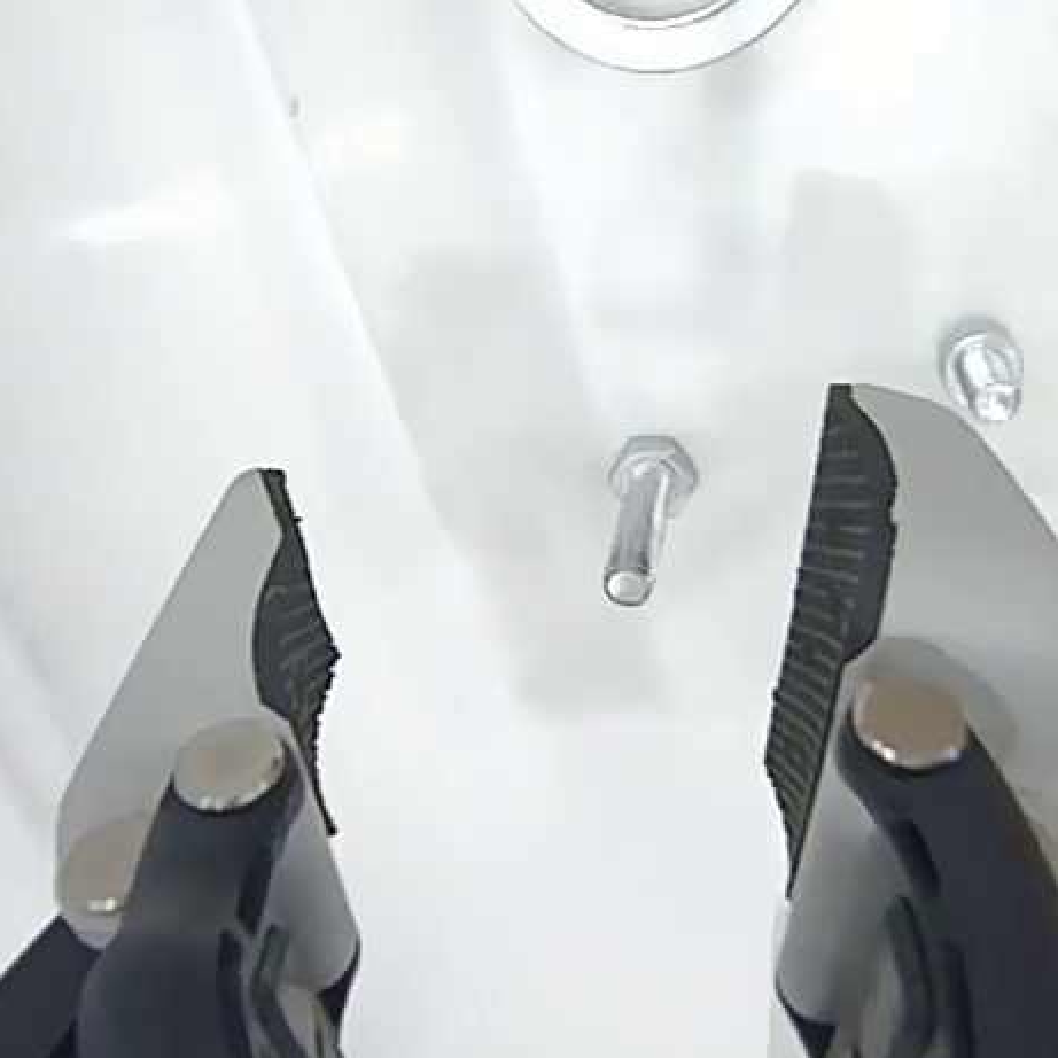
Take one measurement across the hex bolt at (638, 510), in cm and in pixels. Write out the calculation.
Physical size ~ 3.0 cm
Endpoints: (603, 594), (670, 436)
Size in pixels = sqrt((670 - 603)**2 + (594 - 436)**2) = 172 px
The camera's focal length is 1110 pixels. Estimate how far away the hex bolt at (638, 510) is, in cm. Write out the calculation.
Distance from the camera = focal length * physical size / size in pixels = 1110 * 3.0 / 172 = 19.4 cm
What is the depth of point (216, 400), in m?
0.203
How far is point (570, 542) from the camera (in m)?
0.206
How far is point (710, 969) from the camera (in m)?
0.253
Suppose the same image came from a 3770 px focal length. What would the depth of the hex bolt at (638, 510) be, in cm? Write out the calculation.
Distance from the camera = focal length * physical size / size in pixels = 3770 * 3.0 / 172 = 65.8 cm
